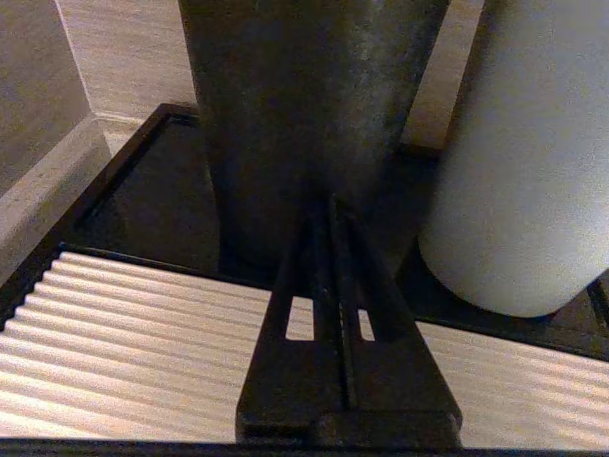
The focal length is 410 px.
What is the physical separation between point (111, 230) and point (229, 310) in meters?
0.067

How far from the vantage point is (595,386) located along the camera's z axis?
13.4cm

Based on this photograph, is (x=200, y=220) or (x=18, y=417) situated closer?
(x=18, y=417)

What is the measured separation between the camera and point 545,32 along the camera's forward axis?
10.6 centimetres

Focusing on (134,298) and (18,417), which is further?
(134,298)

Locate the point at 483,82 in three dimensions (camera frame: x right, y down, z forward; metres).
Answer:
(0.055, -0.045, 0.128)

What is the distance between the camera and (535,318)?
0.158 m

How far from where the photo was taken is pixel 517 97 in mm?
119

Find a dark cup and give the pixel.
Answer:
(299,95)

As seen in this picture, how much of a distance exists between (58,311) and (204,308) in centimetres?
5.1

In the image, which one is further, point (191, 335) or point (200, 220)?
point (200, 220)

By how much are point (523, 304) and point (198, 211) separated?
5.33 inches

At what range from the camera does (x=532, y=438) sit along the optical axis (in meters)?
0.123

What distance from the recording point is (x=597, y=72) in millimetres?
102

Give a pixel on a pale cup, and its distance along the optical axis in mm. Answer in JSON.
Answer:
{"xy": [551, 139], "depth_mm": 118}

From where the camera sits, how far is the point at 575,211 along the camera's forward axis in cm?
12.6

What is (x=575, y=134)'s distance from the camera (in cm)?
11.4

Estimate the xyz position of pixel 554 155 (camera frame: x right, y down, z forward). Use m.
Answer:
(0.072, -0.021, 0.120)

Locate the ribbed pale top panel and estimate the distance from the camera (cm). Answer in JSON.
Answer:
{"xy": [107, 329], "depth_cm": 13.6}
